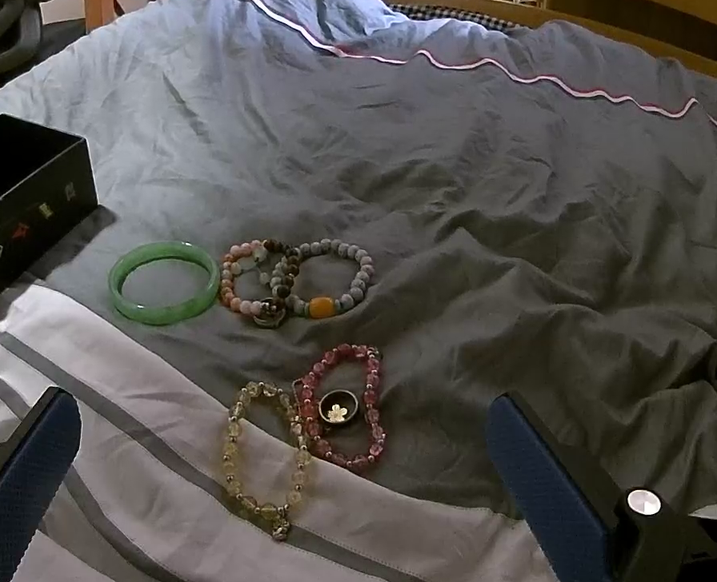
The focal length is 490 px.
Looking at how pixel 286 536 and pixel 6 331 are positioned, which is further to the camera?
pixel 6 331

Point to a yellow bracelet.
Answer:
(265,460)

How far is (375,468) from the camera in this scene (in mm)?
228

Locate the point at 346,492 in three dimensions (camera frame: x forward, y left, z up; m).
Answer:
(0.213, 0.003, -0.092)

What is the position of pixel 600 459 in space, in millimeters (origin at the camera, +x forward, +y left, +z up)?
(230, -131, -89)

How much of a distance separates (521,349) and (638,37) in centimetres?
82.8

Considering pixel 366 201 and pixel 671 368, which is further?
pixel 366 201

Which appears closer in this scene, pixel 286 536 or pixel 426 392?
pixel 286 536

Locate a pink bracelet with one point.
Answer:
(341, 405)

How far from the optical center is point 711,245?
0.32 meters

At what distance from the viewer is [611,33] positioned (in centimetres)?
74.7

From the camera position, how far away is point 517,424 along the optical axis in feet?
0.32

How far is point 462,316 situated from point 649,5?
34.64 inches

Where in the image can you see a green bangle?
(165, 282)

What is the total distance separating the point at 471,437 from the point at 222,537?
0.417 feet

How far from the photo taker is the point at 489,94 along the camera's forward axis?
485 mm

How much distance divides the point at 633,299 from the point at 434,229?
0.15 metres

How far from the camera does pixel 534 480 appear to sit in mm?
89

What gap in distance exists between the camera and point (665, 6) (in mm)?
708

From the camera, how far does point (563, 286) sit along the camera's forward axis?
0.31 m
